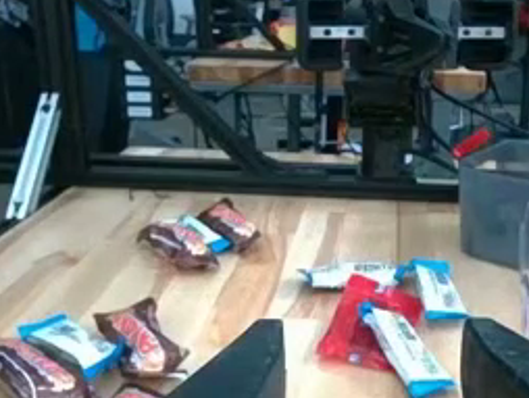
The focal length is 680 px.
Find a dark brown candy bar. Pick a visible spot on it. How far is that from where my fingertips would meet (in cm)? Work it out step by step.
Where the fingertips would meet: pixel (391, 356), depth ≈ 10.9 cm
Dark brown candy bar: pixel (48, 390), depth ≈ 37.5 cm
Forward = object depth − fingertip depth = 37.5 − 10.9 = 26.6 cm
Right of the fingertips ≈ -16.4 cm
Down from the fingertips ≈ 6.5 cm
Straight-line distance = √(forward² + right² + down²) = √(26.6² + (-16.4)² + 6.5²) = 31.9 cm
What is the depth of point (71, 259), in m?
0.587
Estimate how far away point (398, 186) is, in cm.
75.3
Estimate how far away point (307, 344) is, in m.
0.462
